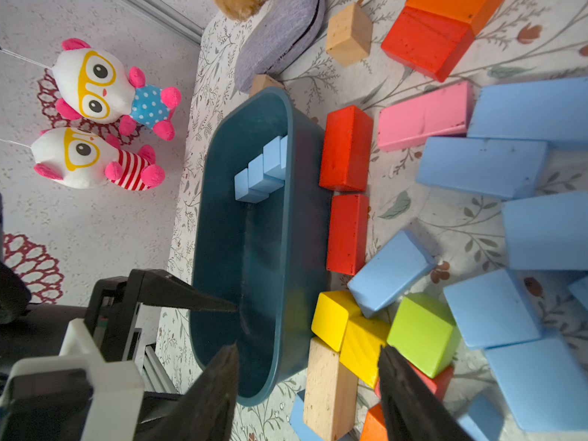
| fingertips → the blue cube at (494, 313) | 9.1 centimeters |
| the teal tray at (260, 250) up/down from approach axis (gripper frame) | 8.2 centimeters down |
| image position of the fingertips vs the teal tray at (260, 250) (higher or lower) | lower |
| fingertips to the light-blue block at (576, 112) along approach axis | 6.7 centimeters |
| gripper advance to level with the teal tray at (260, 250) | 19.7 centimeters |
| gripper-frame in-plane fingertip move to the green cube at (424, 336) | 6.4 centimeters right; 3.0 centimeters down |
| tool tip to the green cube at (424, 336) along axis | 3.6 centimeters |
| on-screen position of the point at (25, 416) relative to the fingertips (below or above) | below |
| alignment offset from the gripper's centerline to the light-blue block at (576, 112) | 12.8 centimeters right; 7.7 centimeters up |
